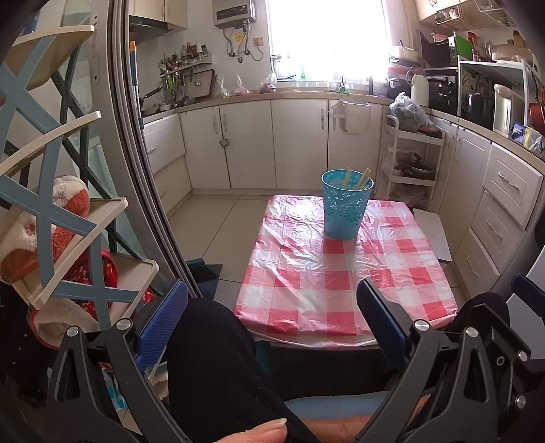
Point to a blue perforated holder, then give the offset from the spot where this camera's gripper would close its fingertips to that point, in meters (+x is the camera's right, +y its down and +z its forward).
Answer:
(345, 204), offset (0.178, -0.074, 0.346)

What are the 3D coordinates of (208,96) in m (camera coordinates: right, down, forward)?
(-0.565, -1.128, 1.591)

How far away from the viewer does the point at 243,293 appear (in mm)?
422

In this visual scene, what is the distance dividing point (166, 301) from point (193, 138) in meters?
1.606

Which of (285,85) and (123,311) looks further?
(285,85)

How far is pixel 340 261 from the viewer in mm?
487

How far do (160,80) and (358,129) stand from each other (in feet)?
6.033

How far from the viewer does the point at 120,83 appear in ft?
0.909

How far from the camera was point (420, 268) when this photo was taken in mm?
424

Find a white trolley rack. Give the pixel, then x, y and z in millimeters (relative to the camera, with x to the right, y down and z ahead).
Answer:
[412,163], at (887, -362, 1064)

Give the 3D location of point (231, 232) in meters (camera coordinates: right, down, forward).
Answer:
(-0.248, 0.068, 1.317)

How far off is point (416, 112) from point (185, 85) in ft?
6.127

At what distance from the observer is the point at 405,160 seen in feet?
3.640

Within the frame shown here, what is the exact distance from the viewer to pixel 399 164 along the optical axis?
3.580 ft

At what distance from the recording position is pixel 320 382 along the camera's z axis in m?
0.574

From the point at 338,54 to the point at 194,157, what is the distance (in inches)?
61.08

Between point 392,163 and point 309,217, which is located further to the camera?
point 392,163

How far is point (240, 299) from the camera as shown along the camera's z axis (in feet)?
1.344

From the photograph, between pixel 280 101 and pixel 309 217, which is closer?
pixel 309 217
